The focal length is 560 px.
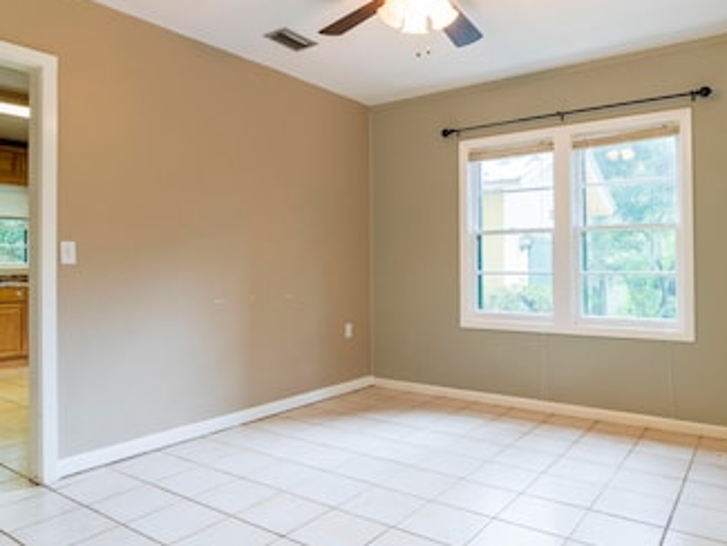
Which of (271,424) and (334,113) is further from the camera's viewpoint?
(334,113)

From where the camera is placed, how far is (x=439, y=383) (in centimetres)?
471

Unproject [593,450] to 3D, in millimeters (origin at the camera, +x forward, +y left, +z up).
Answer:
(3263, -1370, -1042)

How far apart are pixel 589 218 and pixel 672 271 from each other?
2.18 feet

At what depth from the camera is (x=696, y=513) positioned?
2442 mm

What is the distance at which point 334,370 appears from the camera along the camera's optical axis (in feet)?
15.7

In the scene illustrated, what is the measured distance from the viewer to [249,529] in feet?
8.02

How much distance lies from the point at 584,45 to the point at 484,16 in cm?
87

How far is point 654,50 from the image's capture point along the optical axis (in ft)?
11.8

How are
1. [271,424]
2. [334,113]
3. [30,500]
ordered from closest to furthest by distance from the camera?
[30,500], [271,424], [334,113]

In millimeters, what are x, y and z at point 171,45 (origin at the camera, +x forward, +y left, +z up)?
(3498, 1188, 1425)

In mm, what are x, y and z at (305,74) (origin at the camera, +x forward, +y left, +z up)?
(4292, 437, 1543)

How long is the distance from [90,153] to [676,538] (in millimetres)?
3400

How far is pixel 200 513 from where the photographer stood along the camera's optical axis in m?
2.61

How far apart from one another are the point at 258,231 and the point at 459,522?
248cm

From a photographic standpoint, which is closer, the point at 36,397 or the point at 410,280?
the point at 36,397

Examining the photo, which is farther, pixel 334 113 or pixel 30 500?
pixel 334 113

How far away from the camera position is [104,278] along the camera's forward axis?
10.6 ft

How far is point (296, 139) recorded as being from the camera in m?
4.38

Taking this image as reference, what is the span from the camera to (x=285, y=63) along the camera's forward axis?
4072mm

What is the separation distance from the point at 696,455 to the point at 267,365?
2850 millimetres

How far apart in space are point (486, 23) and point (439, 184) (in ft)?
5.14

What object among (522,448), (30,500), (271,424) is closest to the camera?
(30,500)
